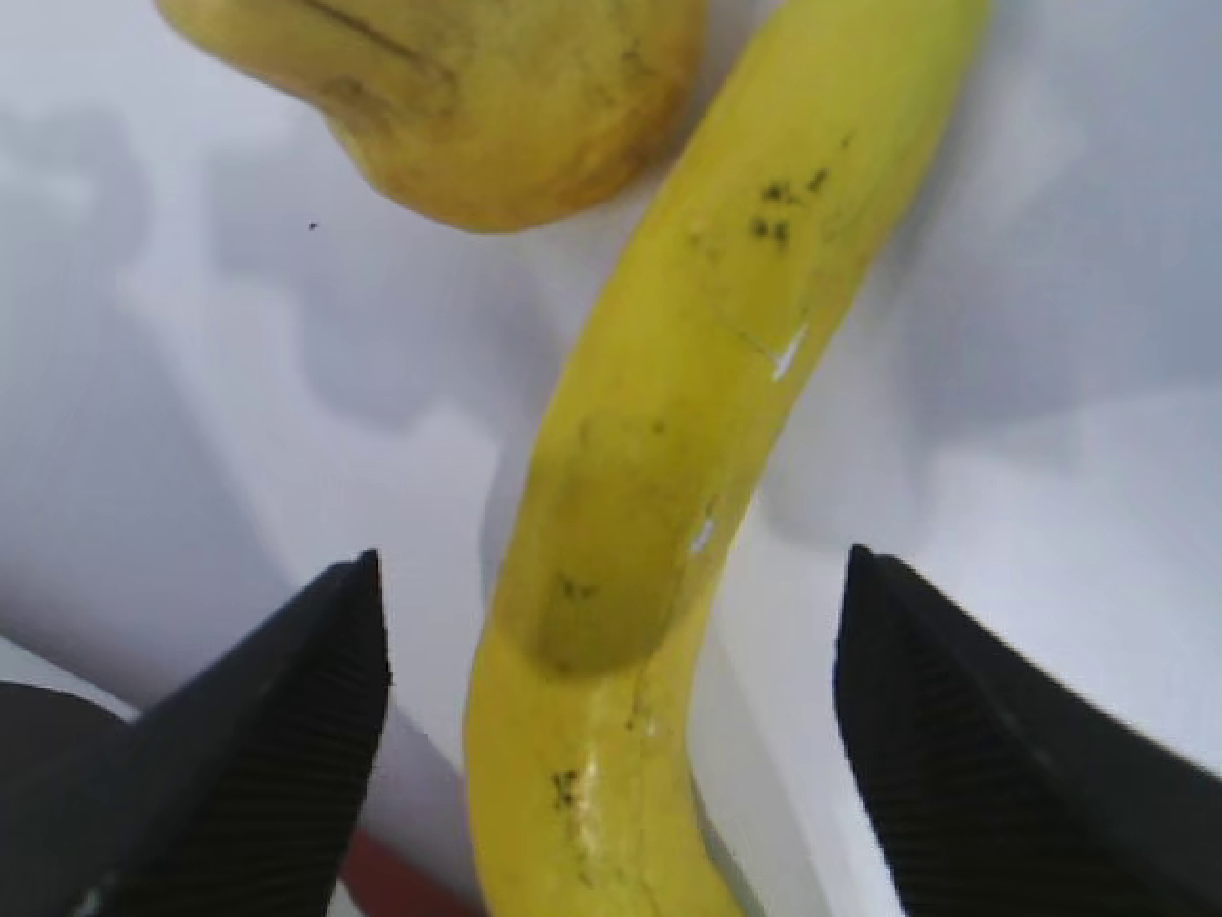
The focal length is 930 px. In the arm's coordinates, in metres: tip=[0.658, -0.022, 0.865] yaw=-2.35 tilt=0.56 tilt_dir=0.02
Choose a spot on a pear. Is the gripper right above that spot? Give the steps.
Pear: pixel (461, 94)
Spot straight below the gripper: (652, 591)
Error right in the image: about -0.024 m
Error up in the image: about 0.071 m
Image right, in the arm's axes = (cos(yaw), sin(yaw)) = (cos(-2.35), sin(-2.35)) = (-0.703, -0.711)
Image up, in the arm's axes = (-sin(yaw), cos(yaw)) = (0.711, -0.703)
Move = error right * image right + error up * image up = -0.024 * (-0.703, -0.711) + 0.071 * (0.711, -0.703) = (0.067, -0.033) m
Goal = tip + move = (0.658, -0.022) + (0.067, -0.033) = (0.725, -0.055) m
Distance to move = sqrt(0.067^2 + (-0.033)^2) = 0.075 m
Lined up (within 0.02 m)? 0.075 >= 0.02, so no
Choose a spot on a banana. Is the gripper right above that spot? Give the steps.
Banana: pixel (707, 438)
Spot straight below the gripper: (652, 591)
Error right in the image: about 0.007 m
Error up in the image: about 0.023 m
Image right, in the arm's axes = (cos(yaw), sin(yaw)) = (cos(-2.35), sin(-2.35)) = (-0.703, -0.711)
Image up, in the arm's axes = (-sin(yaw), cos(yaw)) = (0.711, -0.703)
Move = error right * image right + error up * image up = 0.007 * (-0.703, -0.711) + 0.023 * (0.711, -0.703) = (0.011, -0.021) m
Goal = tip + move = (0.658, -0.022) + (0.011, -0.021) = (0.669, -0.043) m
Distance to move = sqrt(0.011^2 + (-0.021)^2) = 0.024 m
Lined up (within 0.02 m)? 0.024 >= 0.02, so no
